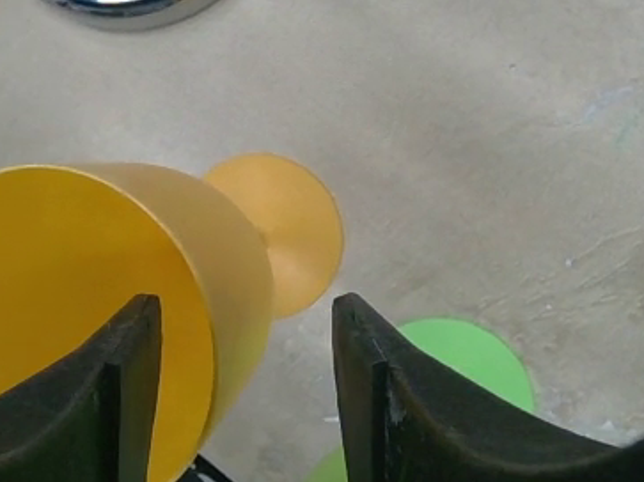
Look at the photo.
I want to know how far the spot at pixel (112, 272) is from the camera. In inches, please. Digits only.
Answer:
8.1
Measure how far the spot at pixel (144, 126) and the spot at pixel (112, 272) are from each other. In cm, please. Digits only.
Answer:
12.4
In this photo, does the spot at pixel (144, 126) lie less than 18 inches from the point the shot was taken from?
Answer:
Yes
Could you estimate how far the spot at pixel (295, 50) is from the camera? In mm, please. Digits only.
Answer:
295
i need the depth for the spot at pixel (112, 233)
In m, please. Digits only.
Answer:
0.200
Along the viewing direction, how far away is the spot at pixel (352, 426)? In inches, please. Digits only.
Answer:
4.5
